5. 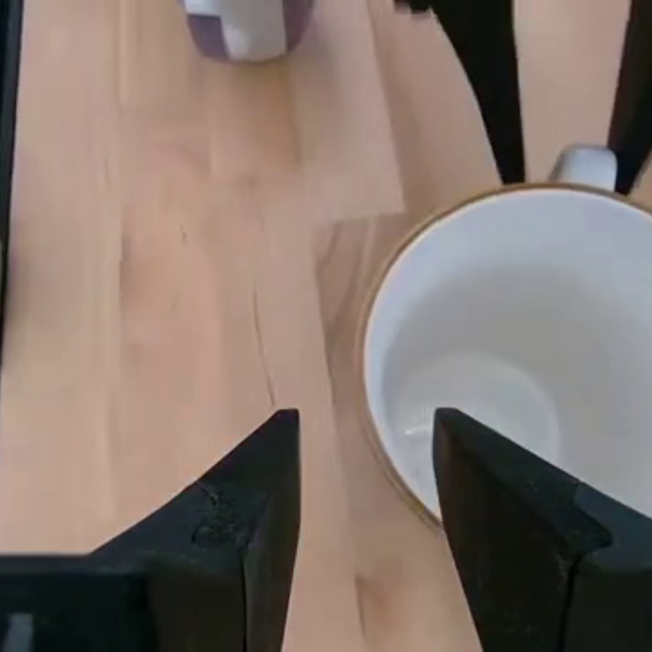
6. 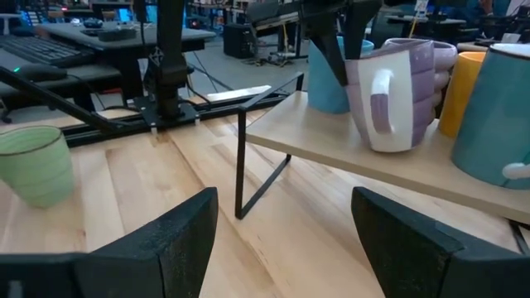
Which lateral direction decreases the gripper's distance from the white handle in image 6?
Right.

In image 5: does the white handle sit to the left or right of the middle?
Right.

